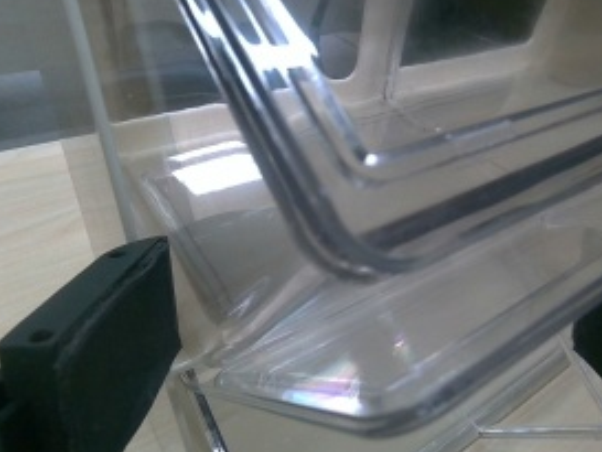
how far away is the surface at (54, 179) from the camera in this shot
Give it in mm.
Approx. 366 mm
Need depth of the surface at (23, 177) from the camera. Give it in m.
Approx. 0.363 m
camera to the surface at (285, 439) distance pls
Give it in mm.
Approx. 231 mm
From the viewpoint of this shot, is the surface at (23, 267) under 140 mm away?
No
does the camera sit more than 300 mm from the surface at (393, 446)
No
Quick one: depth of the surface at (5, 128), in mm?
Approx. 1405 mm
